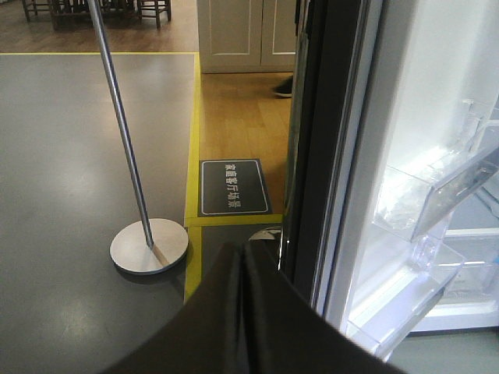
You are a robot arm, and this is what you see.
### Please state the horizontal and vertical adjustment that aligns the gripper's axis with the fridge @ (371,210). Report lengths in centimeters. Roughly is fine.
Move 16cm right and 14cm down.

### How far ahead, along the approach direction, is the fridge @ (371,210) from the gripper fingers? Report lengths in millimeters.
Still 307mm.

